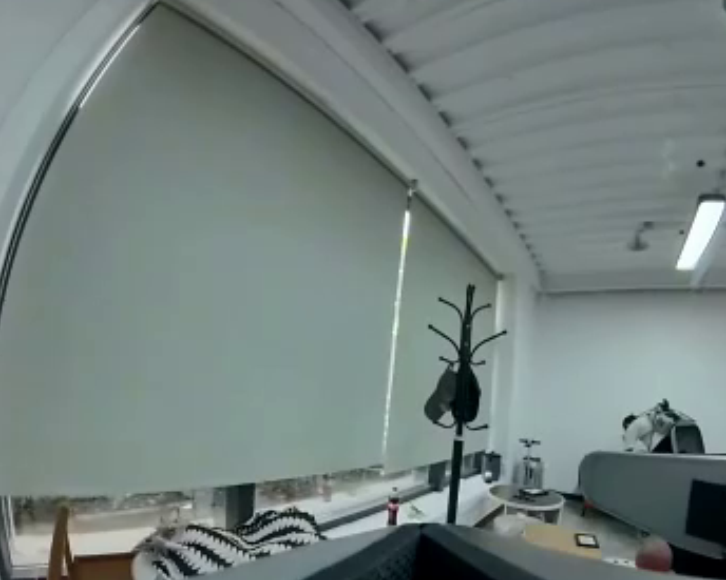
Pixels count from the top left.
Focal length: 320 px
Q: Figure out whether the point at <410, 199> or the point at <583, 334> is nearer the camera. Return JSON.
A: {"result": "point at <410, 199>"}
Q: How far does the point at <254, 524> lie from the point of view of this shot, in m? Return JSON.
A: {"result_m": 0.73}
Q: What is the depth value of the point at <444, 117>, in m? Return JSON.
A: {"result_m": 1.99}
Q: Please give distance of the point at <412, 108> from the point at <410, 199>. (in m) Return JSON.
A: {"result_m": 0.56}
